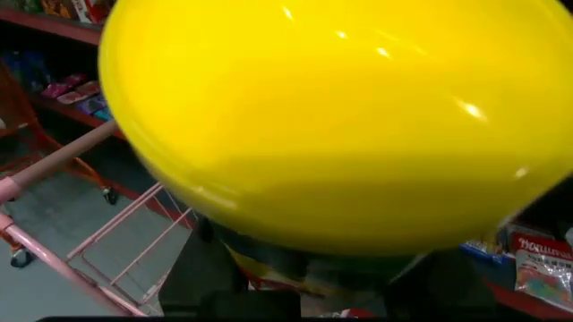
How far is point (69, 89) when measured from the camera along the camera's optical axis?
1.36 metres

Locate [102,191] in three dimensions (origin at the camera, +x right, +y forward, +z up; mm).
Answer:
(-997, 1522, -124)

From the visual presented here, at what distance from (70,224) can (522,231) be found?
74.14 inches

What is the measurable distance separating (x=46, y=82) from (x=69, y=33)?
2.472 feet

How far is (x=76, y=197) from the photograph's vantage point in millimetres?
1557

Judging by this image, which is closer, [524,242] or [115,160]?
[524,242]

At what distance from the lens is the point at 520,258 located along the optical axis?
74.7 centimetres

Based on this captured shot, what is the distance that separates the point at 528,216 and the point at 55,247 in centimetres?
192.5

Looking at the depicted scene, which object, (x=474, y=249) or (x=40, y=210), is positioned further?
(x=40, y=210)

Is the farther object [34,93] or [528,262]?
[34,93]

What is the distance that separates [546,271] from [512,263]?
0.216 ft

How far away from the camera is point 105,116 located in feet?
3.88

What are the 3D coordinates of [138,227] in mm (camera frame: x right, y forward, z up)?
(-738, 1399, -288)

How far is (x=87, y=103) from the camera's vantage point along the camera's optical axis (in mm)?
1252

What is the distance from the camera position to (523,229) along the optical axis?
0.80 m

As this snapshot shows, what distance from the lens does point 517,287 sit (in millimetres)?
721

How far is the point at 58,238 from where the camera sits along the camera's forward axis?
141.8cm

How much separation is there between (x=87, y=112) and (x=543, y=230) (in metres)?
1.67

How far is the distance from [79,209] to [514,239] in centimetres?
186.4

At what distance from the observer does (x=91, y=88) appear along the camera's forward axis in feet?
4.30

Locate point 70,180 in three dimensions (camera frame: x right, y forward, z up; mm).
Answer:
(-1255, 1630, -67)
